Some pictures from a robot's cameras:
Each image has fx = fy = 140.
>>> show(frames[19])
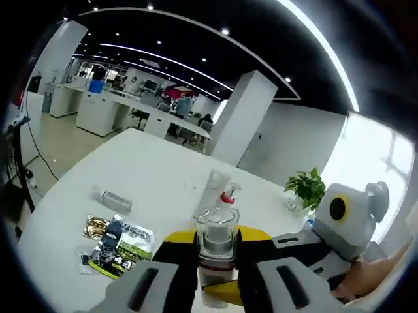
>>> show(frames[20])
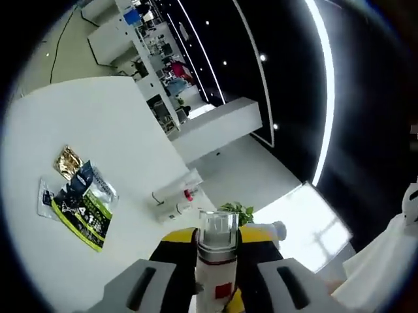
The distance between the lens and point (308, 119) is 194.7 cm.
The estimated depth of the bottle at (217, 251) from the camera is 9.3 cm.
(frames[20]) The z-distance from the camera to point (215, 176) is 336.8 cm.
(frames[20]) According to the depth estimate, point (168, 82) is 343.1 cm from the camera.
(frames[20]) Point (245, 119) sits 294.5 cm from the camera.
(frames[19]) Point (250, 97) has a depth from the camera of 255.8 cm.
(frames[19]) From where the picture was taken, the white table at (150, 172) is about 51.6 cm away.
